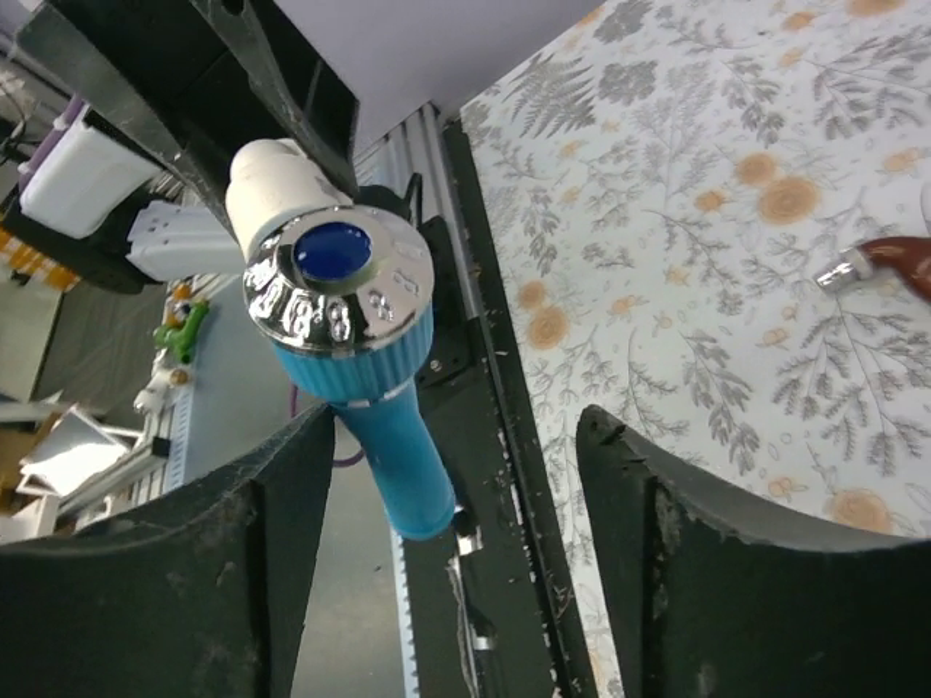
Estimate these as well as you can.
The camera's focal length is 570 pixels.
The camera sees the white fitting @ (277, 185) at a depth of 0.18 m.
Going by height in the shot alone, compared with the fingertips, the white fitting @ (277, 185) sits higher.
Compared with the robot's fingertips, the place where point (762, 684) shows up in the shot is lower.
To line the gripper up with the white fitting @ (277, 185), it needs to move 0.06 m to the left.
